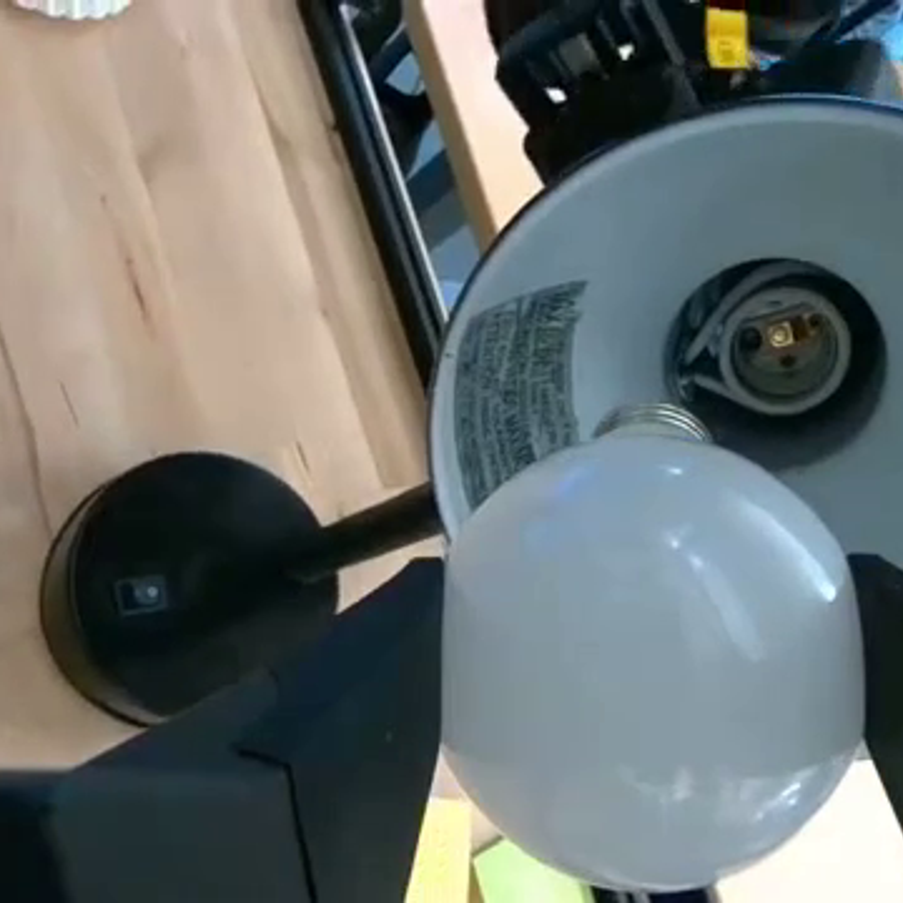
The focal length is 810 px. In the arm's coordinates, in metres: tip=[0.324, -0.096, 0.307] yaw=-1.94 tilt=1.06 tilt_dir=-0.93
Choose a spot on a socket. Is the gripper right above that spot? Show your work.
Socket: at (781, 344)
Where the gripper would land: (654, 593)
Gap right in the picture ≈ 0.079 m
Gap up in the picture ≈ 0.090 m
Picture right, in the arm's axes = (cos(yaw), sin(yaw)) = (cos(-1.94), sin(-1.94)) = (-0.361, -0.933)
Picture up, in the arm's axes = (-sin(yaw), cos(yaw)) = (0.933, -0.361)
Move = gap right × picture right + gap up × picture up = 0.079 × (-0.361, -0.933) + 0.090 × (0.933, -0.361) = (0.055, -0.106) m
Goal = tip + move = (0.324, -0.096) + (0.055, -0.106) = (0.379, -0.202) m
Length of the move = √(0.055² + (-0.106)²) = 0.119 m
Lined up (within 0.02 m)? 0.119 ≥ 0.02, so no
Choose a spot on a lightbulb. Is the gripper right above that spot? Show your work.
Lightbulb: at (648, 668)
Where the gripper would land: (654, 593)
Gap right in the picture ≈ -0.011 m
Gap up in the picture ≈ -0.013 m
Picture right, in the arm's axes = (cos(yaw), sin(yaw)) = (cos(-1.94), sin(-1.94)) = (-0.361, -0.933)
Picture up, in the arm's axes = (-sin(yaw), cos(yaw)) = (0.933, -0.361)
Move = gap right × picture right + gap up × picture up = -0.011 × (-0.361, -0.933) + (-0.013) × (0.933, -0.361) = (-0.008, 0.015) m
Goal = tip + move = (0.324, -0.096) + (-0.008, 0.015) = (0.316, -0.081) m
Length of the move = √((-0.008)² + 0.015²) = 0.017 m
Lined up (within 0.02 m)? 0.017 < 0.02, so yes
